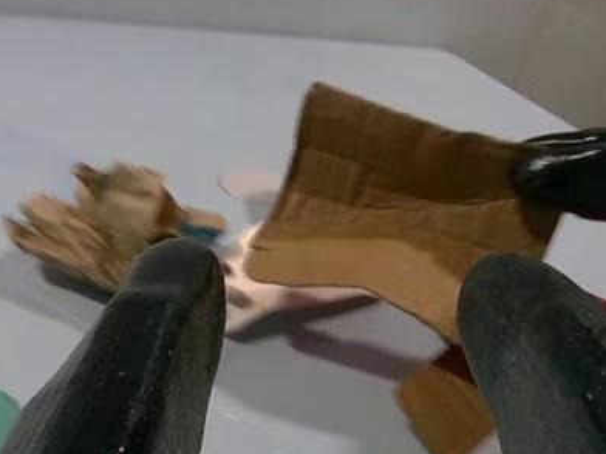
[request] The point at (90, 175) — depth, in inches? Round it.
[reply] Around 10 inches
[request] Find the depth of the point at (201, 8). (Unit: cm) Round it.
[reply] Around 81 centimeters
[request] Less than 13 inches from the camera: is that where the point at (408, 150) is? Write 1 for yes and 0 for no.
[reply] 1
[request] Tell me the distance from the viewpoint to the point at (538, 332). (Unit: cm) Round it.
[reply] Around 8 centimeters
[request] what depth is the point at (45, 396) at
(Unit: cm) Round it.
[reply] Around 7 centimeters
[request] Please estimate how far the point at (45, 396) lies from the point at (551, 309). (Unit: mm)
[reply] Around 61 millimeters
